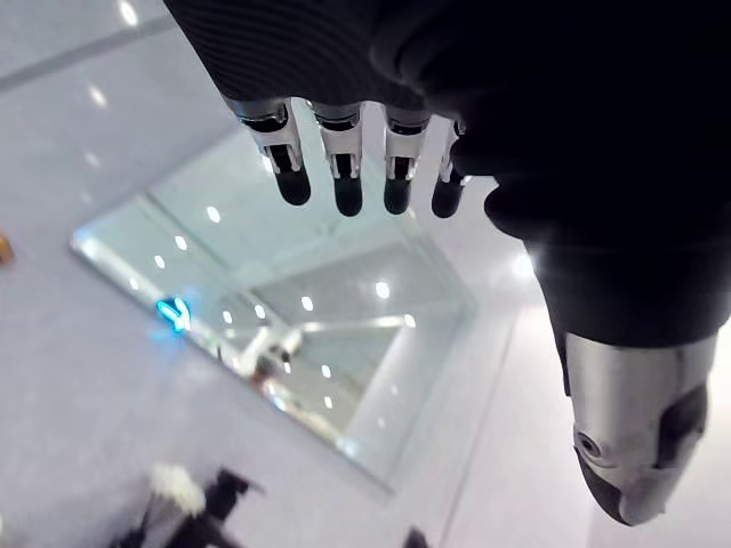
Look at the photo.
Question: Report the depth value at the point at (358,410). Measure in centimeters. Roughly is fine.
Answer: 71 cm

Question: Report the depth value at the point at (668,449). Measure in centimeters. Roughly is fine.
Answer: 10 cm

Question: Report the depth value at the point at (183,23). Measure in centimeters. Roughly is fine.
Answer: 7 cm

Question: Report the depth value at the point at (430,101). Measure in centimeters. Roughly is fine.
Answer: 7 cm

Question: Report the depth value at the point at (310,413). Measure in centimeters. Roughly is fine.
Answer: 64 cm

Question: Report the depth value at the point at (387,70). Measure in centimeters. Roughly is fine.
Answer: 6 cm

